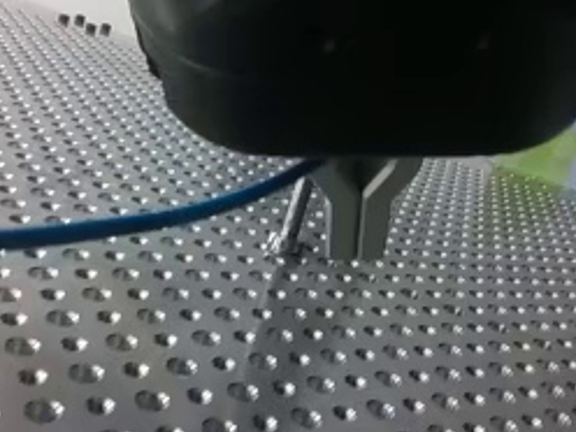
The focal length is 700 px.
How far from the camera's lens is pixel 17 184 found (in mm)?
302

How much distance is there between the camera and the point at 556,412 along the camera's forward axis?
0.251m

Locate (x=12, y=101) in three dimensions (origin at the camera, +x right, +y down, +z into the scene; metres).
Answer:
(-0.158, -0.066, 0.411)

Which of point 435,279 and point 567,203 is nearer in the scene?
point 435,279

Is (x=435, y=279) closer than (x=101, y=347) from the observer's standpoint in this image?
No

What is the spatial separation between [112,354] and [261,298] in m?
0.073

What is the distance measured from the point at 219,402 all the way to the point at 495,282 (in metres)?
0.206

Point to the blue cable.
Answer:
(33, 231)

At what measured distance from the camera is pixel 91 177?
0.334 meters

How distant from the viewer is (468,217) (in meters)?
0.463

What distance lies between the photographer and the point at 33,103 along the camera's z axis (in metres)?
0.420

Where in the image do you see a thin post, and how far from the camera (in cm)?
(293, 221), 31.4 cm

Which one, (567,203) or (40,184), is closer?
(40,184)

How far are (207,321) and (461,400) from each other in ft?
0.295

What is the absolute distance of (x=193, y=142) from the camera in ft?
1.444

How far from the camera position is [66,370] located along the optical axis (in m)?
0.194

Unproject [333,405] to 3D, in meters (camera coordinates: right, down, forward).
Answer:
(0.014, 0.058, 0.215)

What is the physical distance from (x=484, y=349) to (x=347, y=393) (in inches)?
3.32

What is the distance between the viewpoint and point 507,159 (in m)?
0.672
